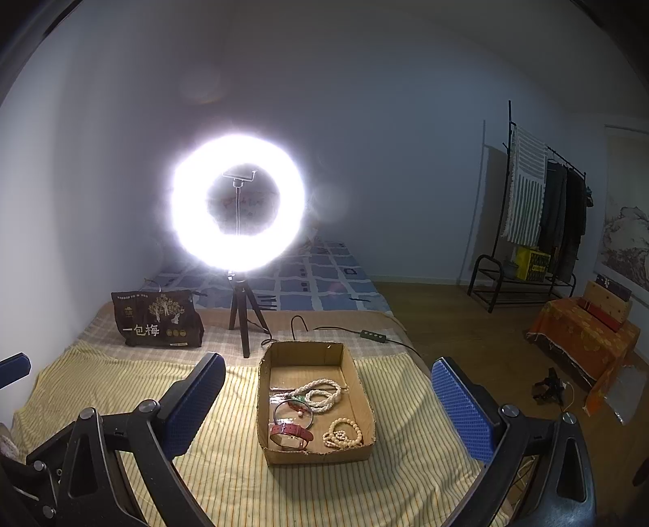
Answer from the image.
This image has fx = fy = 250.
In camera coordinates, the shallow cardboard box located at [266, 389] has a depth of 42.3 cm.
In this photo, of the dark snack bag located at [158, 320] and the red strap watch located at [290, 432], the more distant one is the dark snack bag.
Measured from the camera, the small tripod located at [243, 324] is 55.3 cm away.
The red strap watch located at [290, 432] and the small tripod located at [243, 324] are 30.8 cm apart.
Looking through the camera, the spot at [153, 172] is about 83.3 cm away.
The distance between the lens and the spot at [196, 275] is 98.6 cm.
The actual distance between the dark snack bag located at [158, 320] and the shallow cardboard box located at [266, 389] is close to 32.0 cm.
